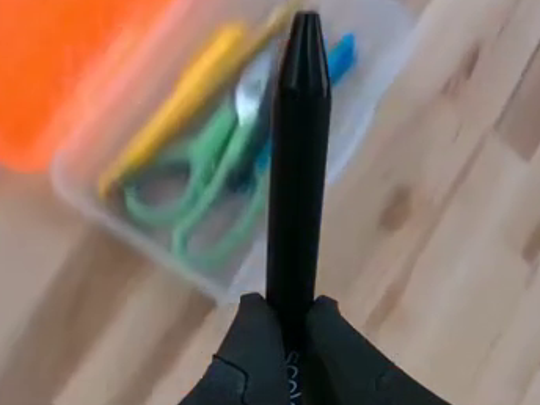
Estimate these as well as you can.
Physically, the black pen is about 5.7 cm in length.
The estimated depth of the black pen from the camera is 8.6 cm.
